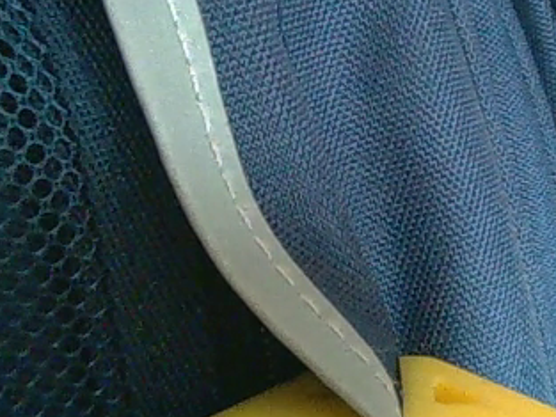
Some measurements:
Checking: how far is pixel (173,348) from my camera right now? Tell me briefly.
It's about 8.5 centimeters away.
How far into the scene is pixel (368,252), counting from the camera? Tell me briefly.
8.8 centimeters from the camera.
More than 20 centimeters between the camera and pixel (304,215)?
No
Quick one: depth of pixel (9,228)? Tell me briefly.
7.8 centimeters from the camera.
